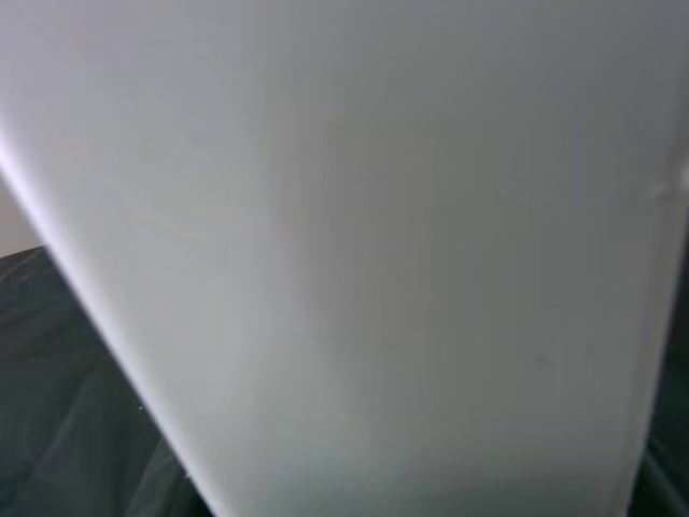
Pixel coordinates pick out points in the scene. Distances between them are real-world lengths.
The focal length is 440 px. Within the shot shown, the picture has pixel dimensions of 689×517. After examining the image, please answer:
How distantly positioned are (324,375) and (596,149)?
43mm

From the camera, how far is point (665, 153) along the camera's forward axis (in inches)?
1.69

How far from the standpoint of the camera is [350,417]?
0.065m

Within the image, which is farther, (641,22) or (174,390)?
(174,390)

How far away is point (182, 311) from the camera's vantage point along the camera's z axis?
0.056 m

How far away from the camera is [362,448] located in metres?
0.068

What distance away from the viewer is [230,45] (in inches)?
1.57

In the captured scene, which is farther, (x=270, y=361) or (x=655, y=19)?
(x=270, y=361)

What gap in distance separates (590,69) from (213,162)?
0.123ft

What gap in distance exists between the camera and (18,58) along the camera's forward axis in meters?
0.038

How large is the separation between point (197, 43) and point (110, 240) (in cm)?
2.5

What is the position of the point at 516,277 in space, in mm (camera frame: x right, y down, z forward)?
(20, 2, 51)

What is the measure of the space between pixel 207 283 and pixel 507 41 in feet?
0.137

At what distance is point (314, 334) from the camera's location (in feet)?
0.186

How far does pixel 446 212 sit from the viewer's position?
4.7 centimetres

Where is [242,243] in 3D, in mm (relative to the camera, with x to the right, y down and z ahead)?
(-12, -2, 50)

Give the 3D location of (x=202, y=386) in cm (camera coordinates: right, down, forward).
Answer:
(-2.1, 1.9, 6.4)

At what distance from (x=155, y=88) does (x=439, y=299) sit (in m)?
0.038

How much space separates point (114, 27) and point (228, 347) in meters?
0.039

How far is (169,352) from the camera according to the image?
0.199 ft
